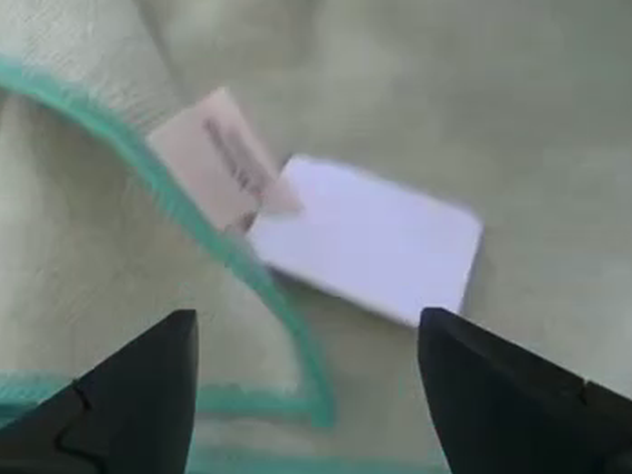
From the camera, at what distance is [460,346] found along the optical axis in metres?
0.091

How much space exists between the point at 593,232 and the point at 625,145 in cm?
2.7

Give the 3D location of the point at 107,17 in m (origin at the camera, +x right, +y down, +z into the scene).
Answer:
(-0.056, -0.059, 0.152)

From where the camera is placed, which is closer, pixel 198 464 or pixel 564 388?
pixel 564 388

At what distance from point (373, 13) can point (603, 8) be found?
6.5 centimetres

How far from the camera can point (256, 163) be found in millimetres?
152

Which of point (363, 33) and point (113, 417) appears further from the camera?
point (363, 33)

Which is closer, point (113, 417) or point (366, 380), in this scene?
point (113, 417)

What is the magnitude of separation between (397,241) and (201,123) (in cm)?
5.8

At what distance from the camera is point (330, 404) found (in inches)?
5.39

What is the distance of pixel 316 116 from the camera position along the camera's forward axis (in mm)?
161

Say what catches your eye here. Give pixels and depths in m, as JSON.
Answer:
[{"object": "white label", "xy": [373, 241], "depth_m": 0.148}, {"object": "beige tag", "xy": [227, 160], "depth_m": 0.151}]

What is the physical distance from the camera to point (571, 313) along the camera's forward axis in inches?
5.79

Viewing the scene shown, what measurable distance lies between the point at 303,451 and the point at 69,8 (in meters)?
0.127

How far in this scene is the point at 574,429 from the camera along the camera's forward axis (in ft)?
0.218

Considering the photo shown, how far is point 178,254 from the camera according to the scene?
14.7cm

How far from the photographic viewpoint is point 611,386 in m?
0.141

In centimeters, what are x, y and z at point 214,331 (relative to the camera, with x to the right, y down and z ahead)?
(-2.5, 2.3, 14.0)
